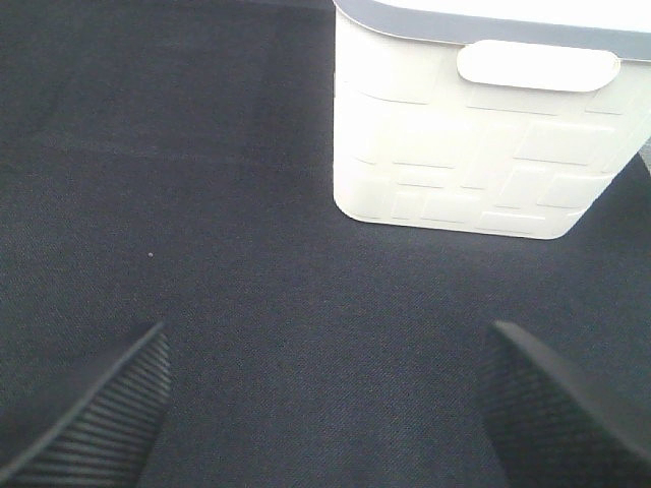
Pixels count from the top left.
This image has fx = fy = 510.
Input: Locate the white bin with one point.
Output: (459, 153)
